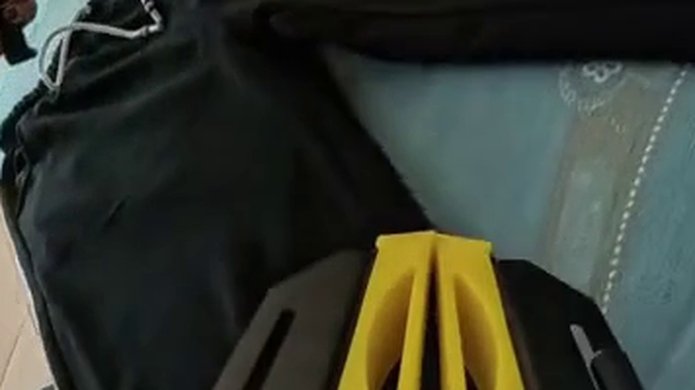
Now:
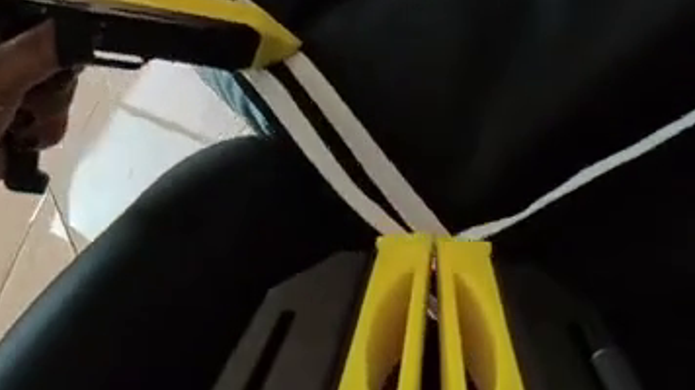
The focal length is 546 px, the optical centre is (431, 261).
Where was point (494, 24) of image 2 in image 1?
[164, 353]
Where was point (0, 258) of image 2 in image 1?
out of view
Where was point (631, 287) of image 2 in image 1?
out of view
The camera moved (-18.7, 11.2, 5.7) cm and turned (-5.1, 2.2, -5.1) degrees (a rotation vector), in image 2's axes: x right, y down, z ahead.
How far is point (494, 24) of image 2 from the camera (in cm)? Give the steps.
In image 1: (164, 353)
Lens distortion: too large to triangulate
Depth ≈ 21.7 cm
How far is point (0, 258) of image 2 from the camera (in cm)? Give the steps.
In image 1: out of view, so can't triangulate
Depth ≈ 133.7 cm
